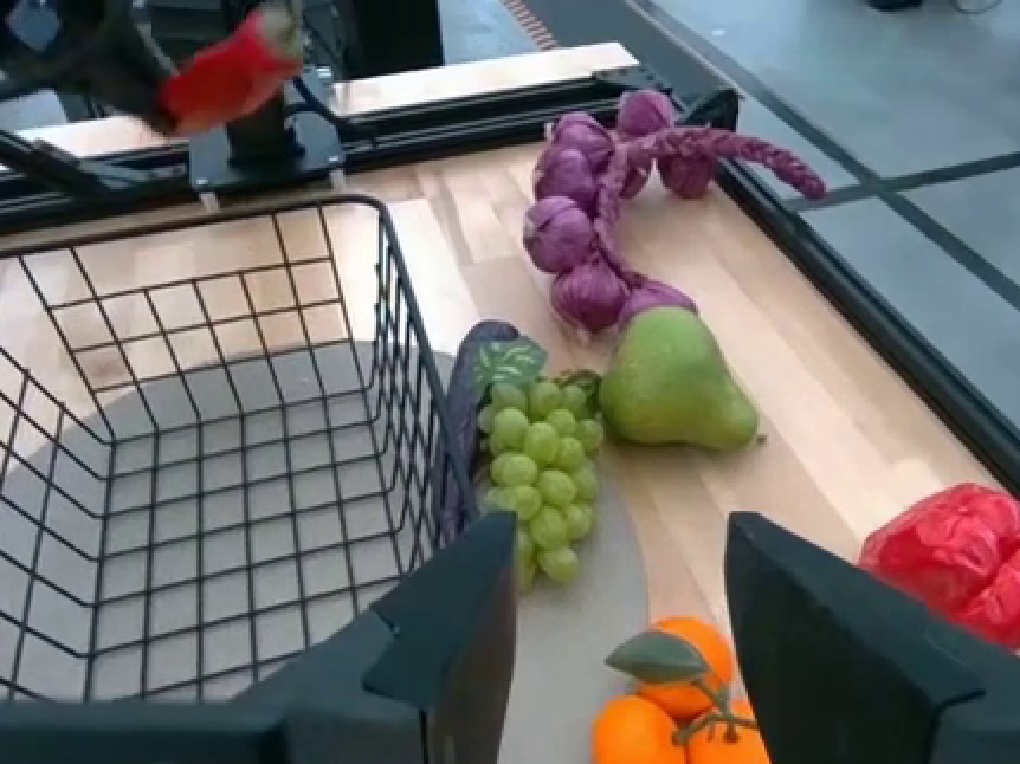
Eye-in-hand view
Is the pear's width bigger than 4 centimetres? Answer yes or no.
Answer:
yes
